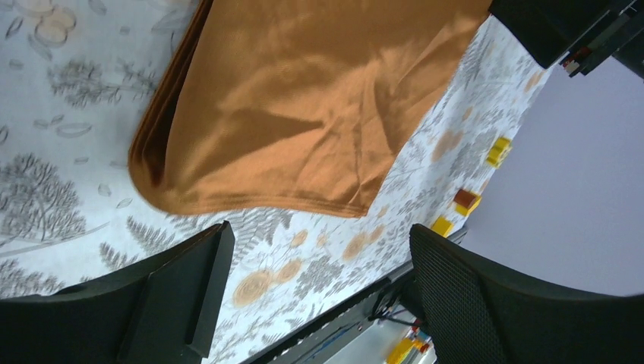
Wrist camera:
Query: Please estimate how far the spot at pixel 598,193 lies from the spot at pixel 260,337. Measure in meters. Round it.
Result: About 0.72 meters, straight-line.
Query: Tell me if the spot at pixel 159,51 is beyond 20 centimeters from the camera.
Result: No
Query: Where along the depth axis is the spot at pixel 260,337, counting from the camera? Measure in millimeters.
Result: It's about 338 millimeters away.
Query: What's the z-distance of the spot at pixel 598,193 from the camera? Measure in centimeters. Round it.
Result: Roughly 66 centimeters from the viewpoint.
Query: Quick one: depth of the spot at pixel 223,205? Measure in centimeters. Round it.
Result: Roughly 20 centimeters.
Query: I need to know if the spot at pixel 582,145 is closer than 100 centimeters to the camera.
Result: Yes
